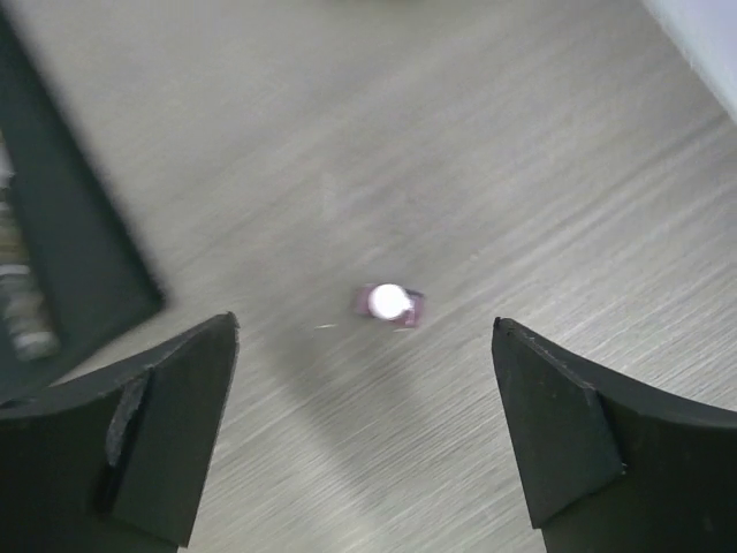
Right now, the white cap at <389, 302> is 85 millimetres from the gripper tips.
